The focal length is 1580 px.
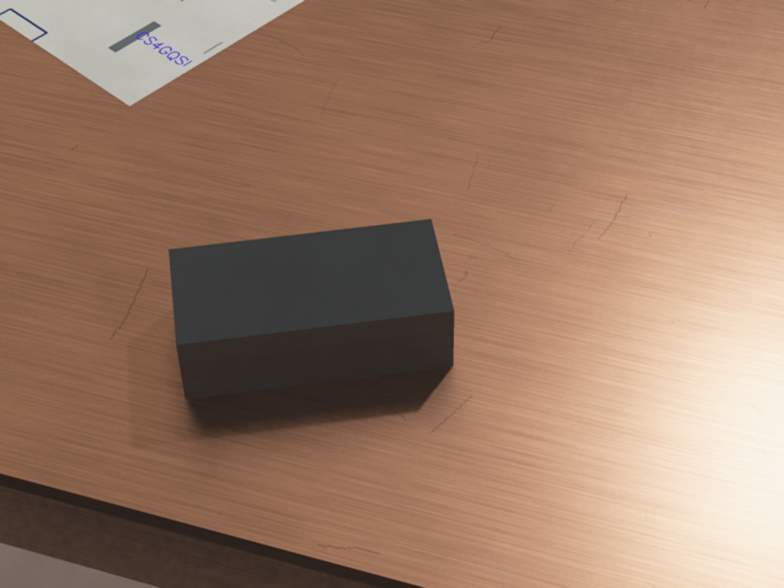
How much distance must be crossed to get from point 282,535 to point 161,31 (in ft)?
0.656

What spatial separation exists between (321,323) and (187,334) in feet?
0.106

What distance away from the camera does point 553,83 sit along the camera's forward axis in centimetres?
48.0

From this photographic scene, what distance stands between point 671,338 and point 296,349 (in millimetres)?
97

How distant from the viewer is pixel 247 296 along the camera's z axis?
391 millimetres

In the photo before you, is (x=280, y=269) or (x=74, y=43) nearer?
(x=280, y=269)

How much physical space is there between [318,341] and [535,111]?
0.403 ft

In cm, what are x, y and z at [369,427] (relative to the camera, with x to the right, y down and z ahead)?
(-0.6, 3.3, 38.7)

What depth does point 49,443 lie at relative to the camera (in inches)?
15.17

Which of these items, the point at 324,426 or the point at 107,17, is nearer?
the point at 324,426

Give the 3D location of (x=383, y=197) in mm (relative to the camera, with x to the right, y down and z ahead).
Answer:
(-2, -27, 445)

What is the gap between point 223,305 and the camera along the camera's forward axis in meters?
0.389

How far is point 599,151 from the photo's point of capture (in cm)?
45.8

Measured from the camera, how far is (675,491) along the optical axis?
1.222ft

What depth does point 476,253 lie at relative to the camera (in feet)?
1.407

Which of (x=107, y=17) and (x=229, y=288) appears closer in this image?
(x=229, y=288)

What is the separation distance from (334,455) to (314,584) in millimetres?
33

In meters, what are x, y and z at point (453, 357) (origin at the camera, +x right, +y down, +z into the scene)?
(0.016, 0.016, 0.398)

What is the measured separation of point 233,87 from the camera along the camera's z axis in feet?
1.577

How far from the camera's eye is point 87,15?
1.664 feet

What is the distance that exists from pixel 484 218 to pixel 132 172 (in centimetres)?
10.2
